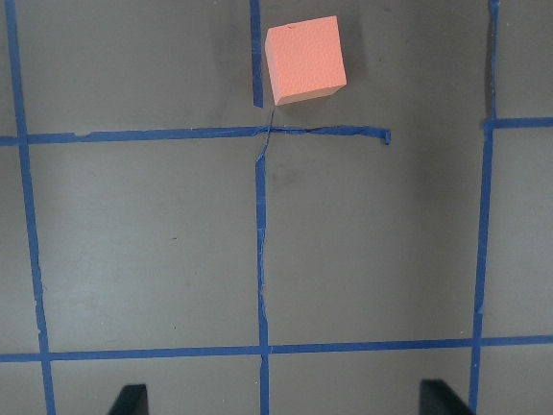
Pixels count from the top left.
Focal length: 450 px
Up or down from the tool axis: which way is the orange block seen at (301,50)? Move up.
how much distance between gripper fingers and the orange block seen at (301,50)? Close to 31.1 cm.
